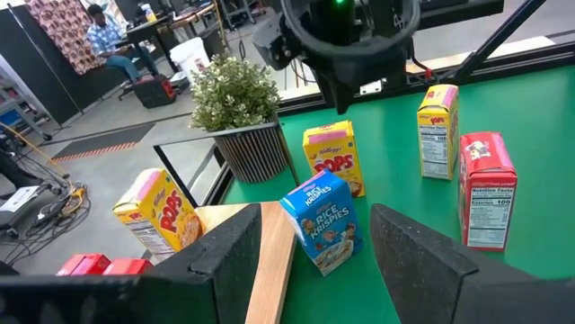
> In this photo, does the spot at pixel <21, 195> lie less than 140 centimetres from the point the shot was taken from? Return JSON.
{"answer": false}
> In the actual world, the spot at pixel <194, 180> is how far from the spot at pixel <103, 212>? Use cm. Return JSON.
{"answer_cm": 85}
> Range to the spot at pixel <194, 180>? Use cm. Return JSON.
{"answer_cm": 211}
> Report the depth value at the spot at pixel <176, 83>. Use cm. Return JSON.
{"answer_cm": 399}
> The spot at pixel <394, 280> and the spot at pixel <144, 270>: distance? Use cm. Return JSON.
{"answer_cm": 24}
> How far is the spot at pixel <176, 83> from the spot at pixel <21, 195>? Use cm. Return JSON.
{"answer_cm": 215}
